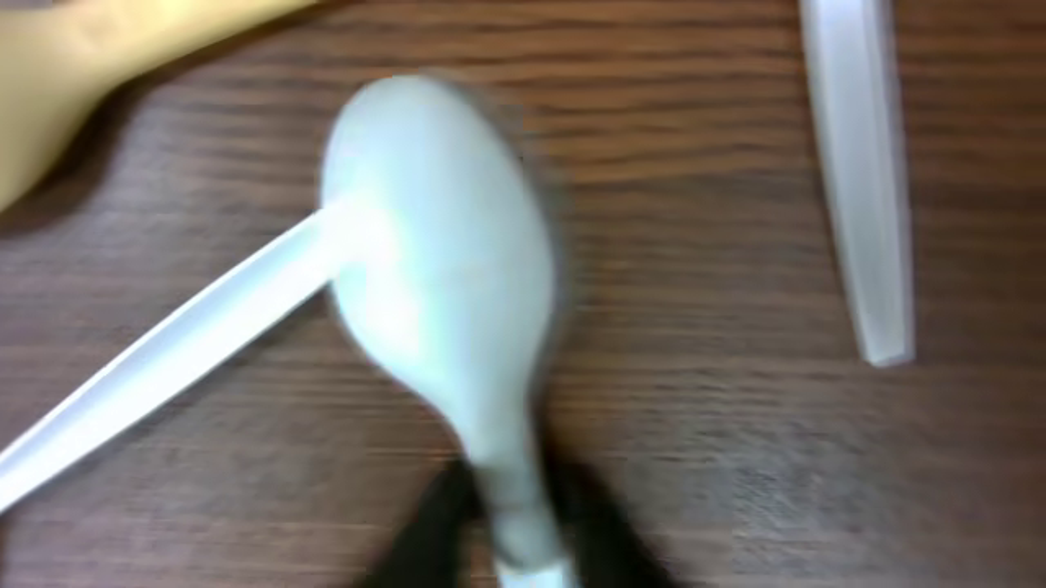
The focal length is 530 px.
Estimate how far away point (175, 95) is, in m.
0.083
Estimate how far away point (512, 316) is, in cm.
8.8
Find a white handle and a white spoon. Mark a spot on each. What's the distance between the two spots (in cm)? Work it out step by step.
White handle: pixel (252, 296), depth ≈ 8.9 cm
White spoon: pixel (445, 296), depth ≈ 8.6 cm
Difference across the image ≈ 3.3 cm
Depth difference = 8.9 - 8.6 = 0.3 cm
Total distance = √(difference across the image² + depth difference²) = √(3.3² + 0.3²) = 3.3 cm
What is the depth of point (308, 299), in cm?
9.0
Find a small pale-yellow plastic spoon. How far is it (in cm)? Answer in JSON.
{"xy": [77, 46], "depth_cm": 7.6}
